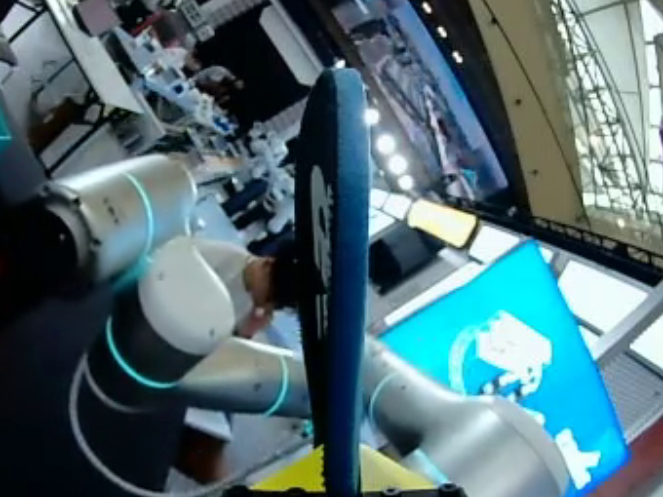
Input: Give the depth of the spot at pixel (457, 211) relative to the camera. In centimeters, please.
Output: around 579.1 cm
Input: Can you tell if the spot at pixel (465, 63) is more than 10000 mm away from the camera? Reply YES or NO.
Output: NO
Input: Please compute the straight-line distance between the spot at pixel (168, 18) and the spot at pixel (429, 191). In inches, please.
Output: around 188.4 in
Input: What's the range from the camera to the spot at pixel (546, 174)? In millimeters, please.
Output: around 5638 mm
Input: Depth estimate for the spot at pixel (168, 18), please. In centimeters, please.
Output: around 474.9 cm
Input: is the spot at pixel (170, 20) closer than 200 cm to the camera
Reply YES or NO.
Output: NO
